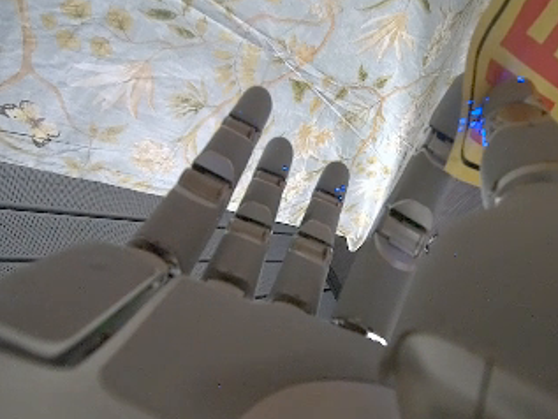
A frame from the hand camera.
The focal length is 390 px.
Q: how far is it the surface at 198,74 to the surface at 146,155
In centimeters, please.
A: about 17.3 centimeters
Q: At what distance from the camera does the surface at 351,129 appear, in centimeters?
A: about 84.7 centimeters
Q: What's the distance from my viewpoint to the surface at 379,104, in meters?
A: about 0.805 meters
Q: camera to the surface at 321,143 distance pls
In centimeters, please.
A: about 84.9 centimeters
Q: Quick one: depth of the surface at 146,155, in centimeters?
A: about 71.6 centimeters
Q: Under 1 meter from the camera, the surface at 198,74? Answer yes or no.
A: yes
